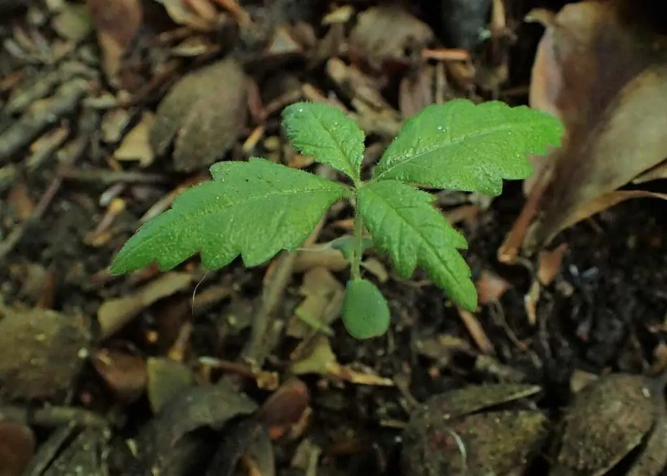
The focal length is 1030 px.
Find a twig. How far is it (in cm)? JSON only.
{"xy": [271, 303], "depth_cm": 18.3}
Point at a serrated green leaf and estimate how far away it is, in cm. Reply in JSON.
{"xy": [232, 218], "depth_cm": 14.0}
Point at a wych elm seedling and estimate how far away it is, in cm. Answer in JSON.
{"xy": [381, 202], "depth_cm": 13.9}
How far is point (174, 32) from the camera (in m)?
0.217
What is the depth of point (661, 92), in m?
0.181
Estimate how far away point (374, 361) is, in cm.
17.8
